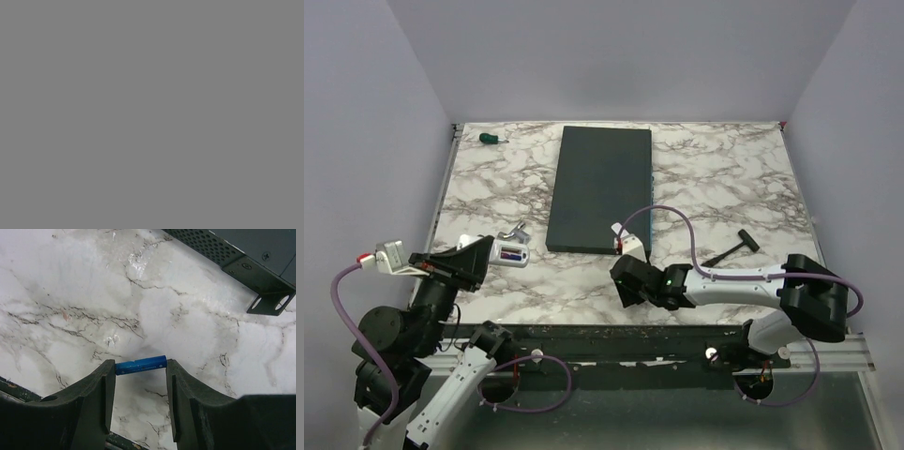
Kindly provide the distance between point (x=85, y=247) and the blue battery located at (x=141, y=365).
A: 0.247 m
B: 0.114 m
B
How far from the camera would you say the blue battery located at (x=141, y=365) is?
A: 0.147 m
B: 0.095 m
A
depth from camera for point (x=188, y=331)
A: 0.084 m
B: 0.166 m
B
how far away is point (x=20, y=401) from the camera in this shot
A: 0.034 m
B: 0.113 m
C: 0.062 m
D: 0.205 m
D
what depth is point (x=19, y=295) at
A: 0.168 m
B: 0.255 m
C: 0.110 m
A
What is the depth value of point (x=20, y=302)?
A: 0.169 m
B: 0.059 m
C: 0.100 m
A
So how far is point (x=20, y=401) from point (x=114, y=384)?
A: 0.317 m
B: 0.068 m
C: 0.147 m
C
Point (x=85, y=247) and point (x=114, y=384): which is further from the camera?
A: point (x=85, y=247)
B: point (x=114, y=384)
A
